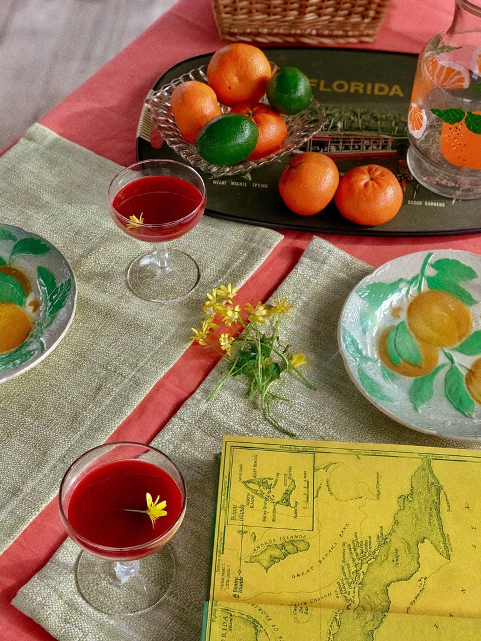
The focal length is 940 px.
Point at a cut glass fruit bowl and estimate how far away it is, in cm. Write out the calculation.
Position in the image: (192, 155)
Endpoints: (152, 121), (309, 138)
Apparent span = √((309 - 152)² + (138 - 121)²) = 158 px
Actual span ≈ 17.2 cm
Depth = focal length × actual span / apparent span = 940 × 17.2 / 158 = 102.3 cm
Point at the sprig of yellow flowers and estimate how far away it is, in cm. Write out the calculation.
Position in the image: (249, 343)
Endpoints: (212, 289), (295, 435)
Apparent span = √((295 - 212)² + (435 - 289)²) = 168 px
Actual span ≈ 15.3 cm
Depth = focal length × actual span / apparent span = 940 × 15.3 / 168 = 85.6 cm
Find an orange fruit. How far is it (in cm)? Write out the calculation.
Position in the image: (369, 195)
Endpoints: (334, 196), (402, 194)
Apparent span = √((402 - 334)² + (196 - 194)²) = 68 px
Actual span ≈ 6.7 cm
Depth = focal length × actual span / apparent span = 940 × 6.7 / 68 = 92.6 cm
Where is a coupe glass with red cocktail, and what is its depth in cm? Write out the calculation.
Position in the image: (123, 524)
Endpoints: (122, 442), (124, 613)
Apparent span = √((124 - 122)² + (613 - 442)²) = 171 px
Actual span ≈ 13.3 cm
Depth = focal length × actual span / apparent span = 940 × 13.3 / 171 = 73.1 cm
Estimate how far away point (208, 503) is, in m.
0.780
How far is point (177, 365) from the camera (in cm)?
86.7
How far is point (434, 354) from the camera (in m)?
0.852
